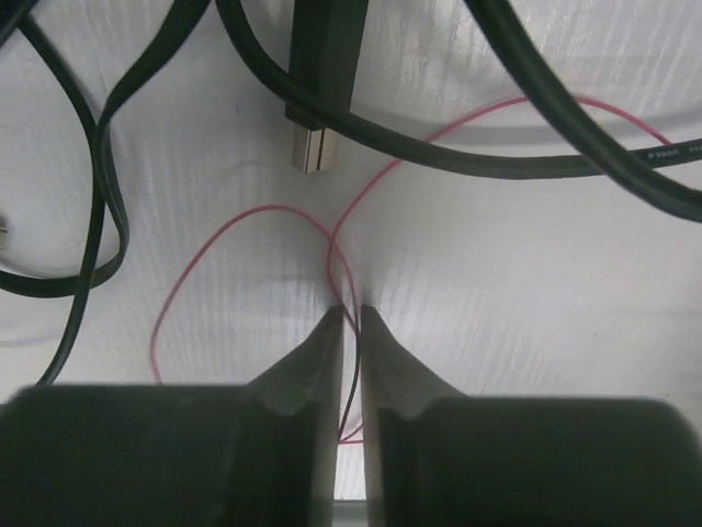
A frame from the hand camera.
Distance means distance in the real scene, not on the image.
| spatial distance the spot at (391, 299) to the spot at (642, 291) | 0.089m. |
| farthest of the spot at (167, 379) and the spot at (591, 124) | The spot at (167, 379). |
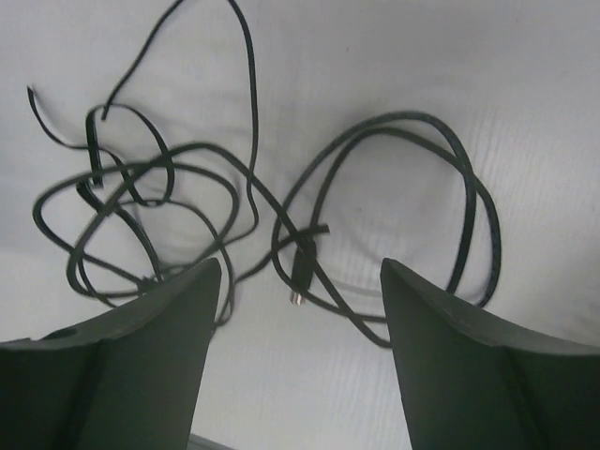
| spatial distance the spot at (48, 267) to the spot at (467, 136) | 0.383m. |
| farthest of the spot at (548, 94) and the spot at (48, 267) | The spot at (48, 267). |
